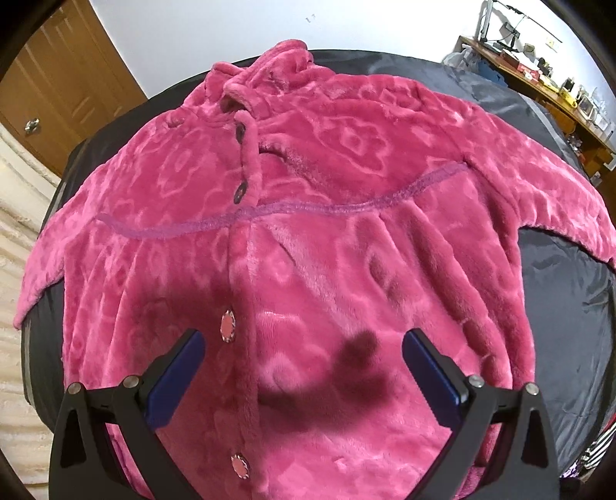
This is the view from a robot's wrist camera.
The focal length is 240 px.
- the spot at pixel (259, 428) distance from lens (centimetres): 15
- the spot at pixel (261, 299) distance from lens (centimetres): 19
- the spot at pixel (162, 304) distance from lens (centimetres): 20
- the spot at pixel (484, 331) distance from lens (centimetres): 15
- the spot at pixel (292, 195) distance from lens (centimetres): 22
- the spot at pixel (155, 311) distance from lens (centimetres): 19
